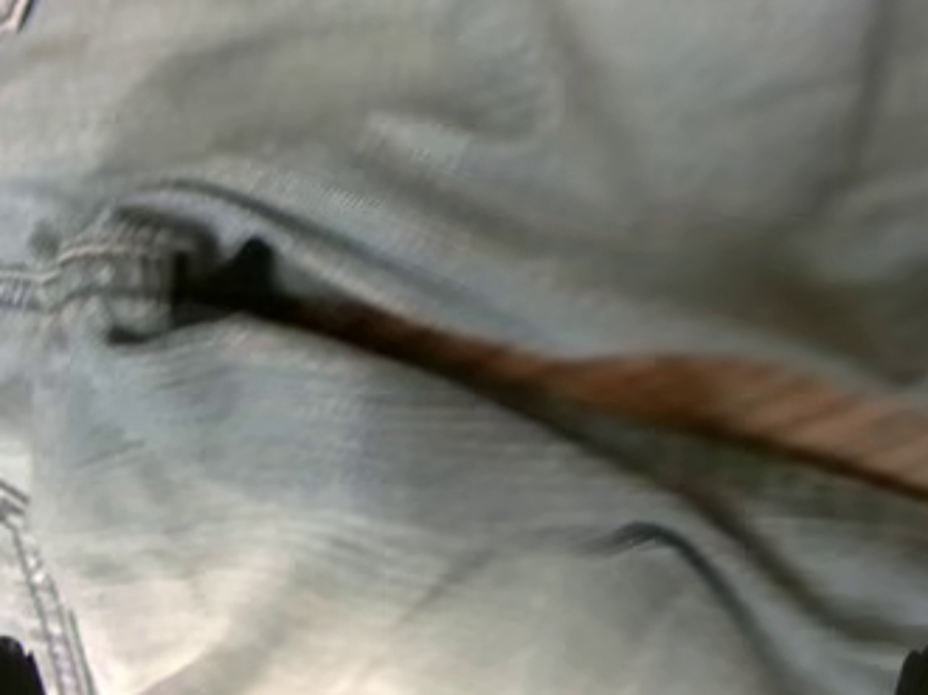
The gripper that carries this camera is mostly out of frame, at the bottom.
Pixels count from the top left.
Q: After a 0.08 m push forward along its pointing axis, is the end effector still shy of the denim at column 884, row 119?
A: Yes
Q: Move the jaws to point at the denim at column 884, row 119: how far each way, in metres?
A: Right: 0.078 m; up: 0.040 m
